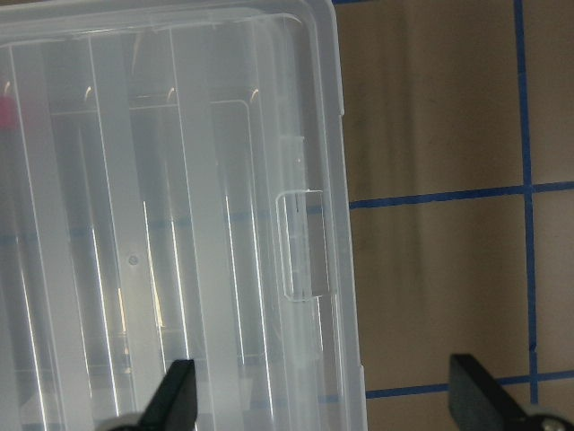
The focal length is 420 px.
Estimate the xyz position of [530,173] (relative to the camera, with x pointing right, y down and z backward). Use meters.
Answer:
(0.288, -0.050, -0.497)

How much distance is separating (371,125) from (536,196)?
0.712 ft

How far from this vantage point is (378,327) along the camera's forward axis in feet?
1.685

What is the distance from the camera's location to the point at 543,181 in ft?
1.634

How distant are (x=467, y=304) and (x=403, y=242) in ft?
0.368

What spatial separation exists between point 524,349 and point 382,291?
0.636 feet

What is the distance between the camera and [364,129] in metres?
0.491

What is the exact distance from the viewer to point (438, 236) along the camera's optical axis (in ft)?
1.653

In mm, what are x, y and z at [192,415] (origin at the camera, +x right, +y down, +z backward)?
(-33, 67, -141)

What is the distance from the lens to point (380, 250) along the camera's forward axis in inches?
19.87

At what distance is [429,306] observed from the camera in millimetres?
512

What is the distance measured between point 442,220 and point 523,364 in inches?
8.29

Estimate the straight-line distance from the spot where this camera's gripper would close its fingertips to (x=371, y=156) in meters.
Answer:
0.367

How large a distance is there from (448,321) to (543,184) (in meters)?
0.199

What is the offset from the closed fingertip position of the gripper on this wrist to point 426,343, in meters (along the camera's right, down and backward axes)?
(0.158, 0.101, -0.356)

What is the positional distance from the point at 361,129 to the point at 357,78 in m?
0.059

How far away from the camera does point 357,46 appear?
0.481m

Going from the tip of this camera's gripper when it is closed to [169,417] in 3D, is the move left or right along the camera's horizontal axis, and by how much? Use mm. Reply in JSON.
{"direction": "left", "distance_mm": 45}

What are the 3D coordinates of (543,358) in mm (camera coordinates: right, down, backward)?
(318, 179, -519)

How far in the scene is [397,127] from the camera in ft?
1.610

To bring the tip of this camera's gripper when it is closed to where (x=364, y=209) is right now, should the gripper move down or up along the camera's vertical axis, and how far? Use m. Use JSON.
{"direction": "up", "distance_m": 0.065}

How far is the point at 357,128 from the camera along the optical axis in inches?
19.31
